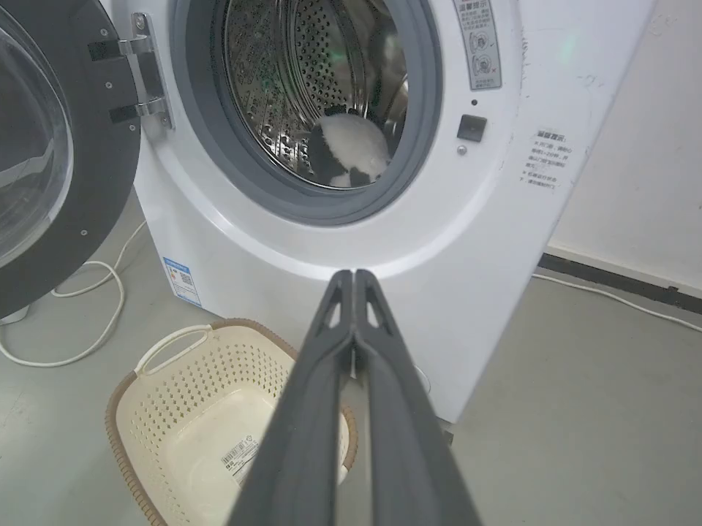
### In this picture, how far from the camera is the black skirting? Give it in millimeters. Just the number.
825

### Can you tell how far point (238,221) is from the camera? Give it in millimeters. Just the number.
554

